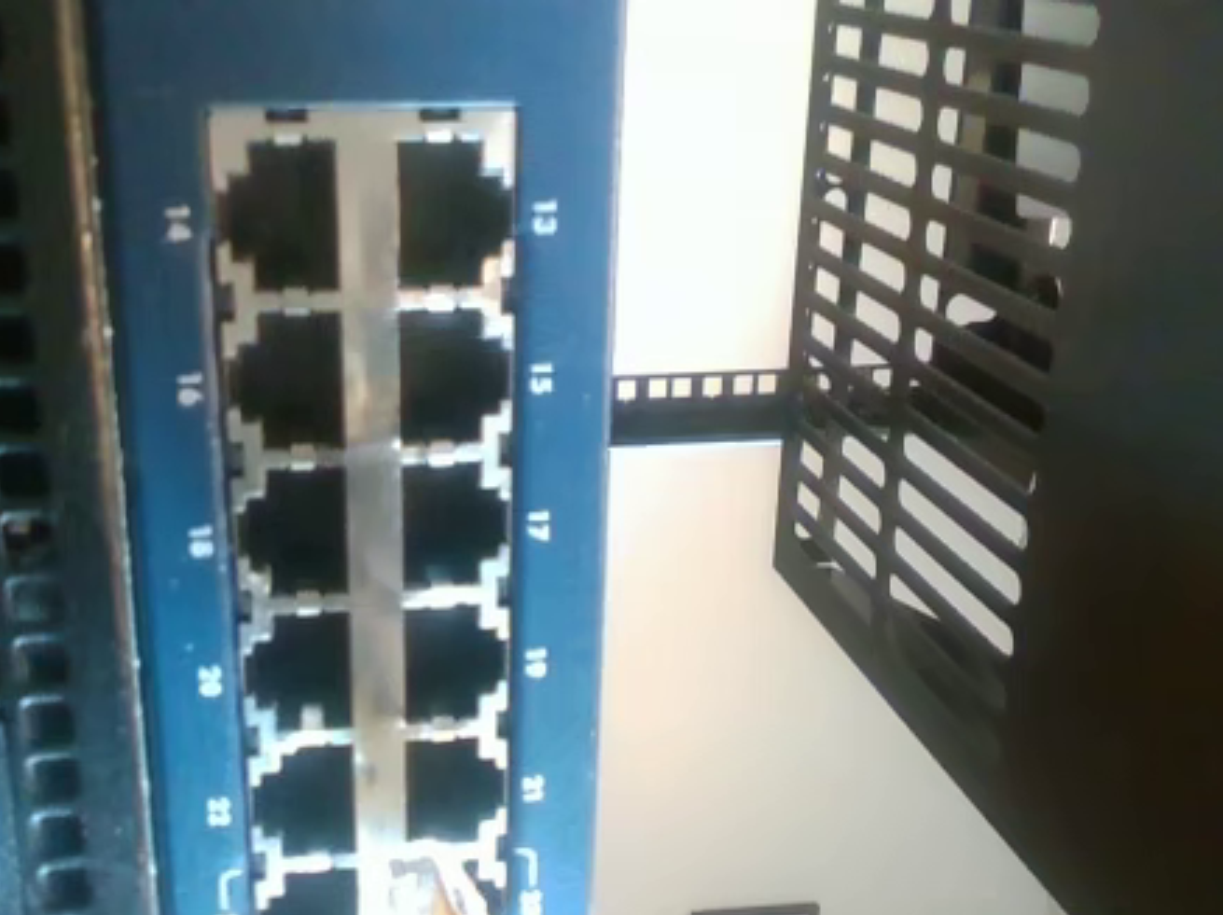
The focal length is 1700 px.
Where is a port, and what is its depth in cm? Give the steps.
Pixel: (451, 202)
Endpoints: (454, 141), (454, 286)
Apparent span = 286 - 141 = 145 px
Actual span ≈ 1.2 cm
Distance = focal length × actual span / apparent span = 1700 × 1.2 / 145 = 14.1 cm
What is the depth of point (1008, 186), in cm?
41.9
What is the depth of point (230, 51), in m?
0.137
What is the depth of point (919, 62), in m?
0.475
